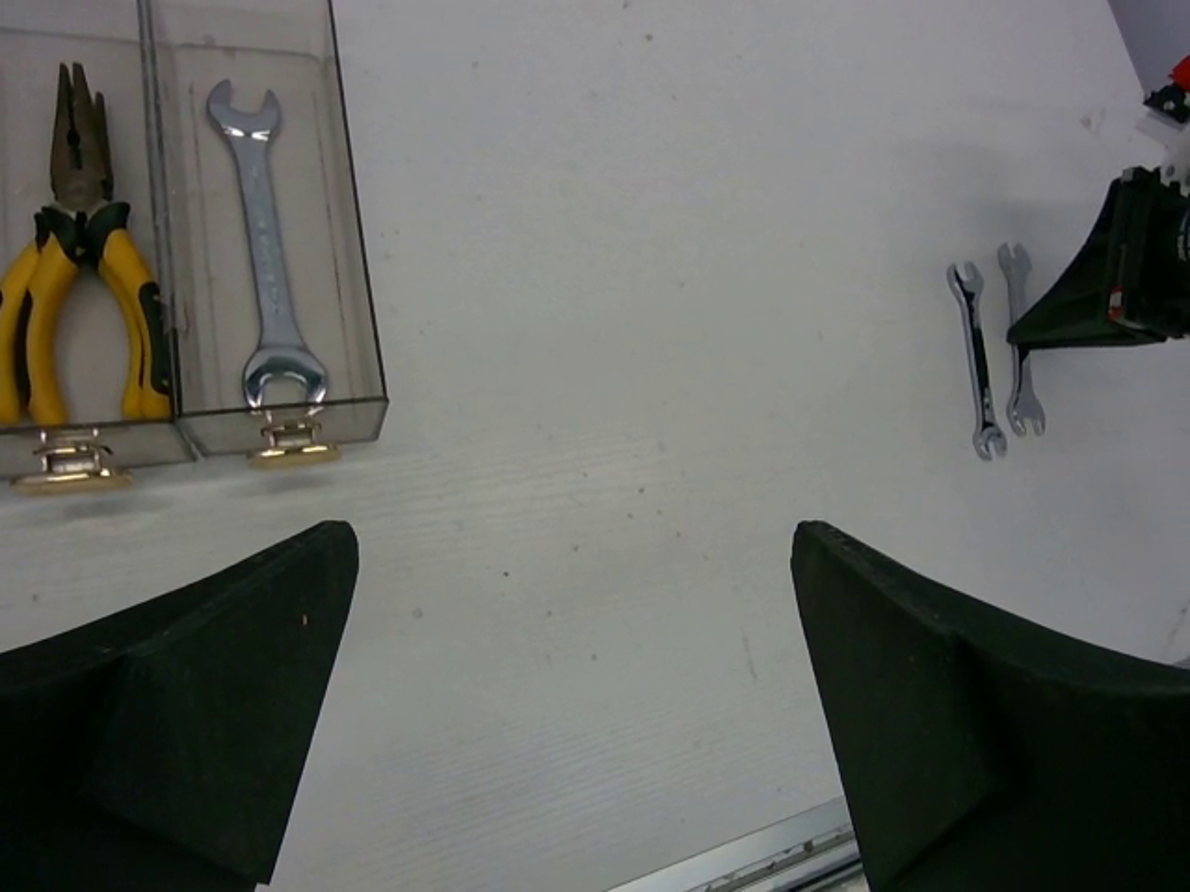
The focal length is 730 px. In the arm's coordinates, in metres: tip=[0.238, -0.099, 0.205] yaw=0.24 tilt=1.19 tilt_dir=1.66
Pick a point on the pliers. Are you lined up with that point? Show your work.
Pliers: pixel (84, 223)
Where the gripper would land if lowered straight down: (430, 610)
Gap right in the picture: about -0.160 m
Gap up in the picture: about 0.157 m
Picture right, in the arm's axes = (cos(yaw), sin(yaw)) = (cos(0.24), sin(0.24)) = (0.971, 0.238)
Picture up, in the arm's axes = (-sin(yaw), cos(yaw)) = (-0.238, 0.971)
Move = gap right * picture right + gap up * picture up = -0.160 * (0.971, 0.238) + 0.157 * (-0.238, 0.971) = (-0.193, 0.114) m
Goal = tip + move = (0.238, -0.099) + (-0.193, 0.114) = (0.045, 0.015) m
Length of the move = sqrt((-0.193)^2 + 0.114^2) = 0.224 m
Lined up (within 0.02 m)? 0.224 >= 0.02, so no
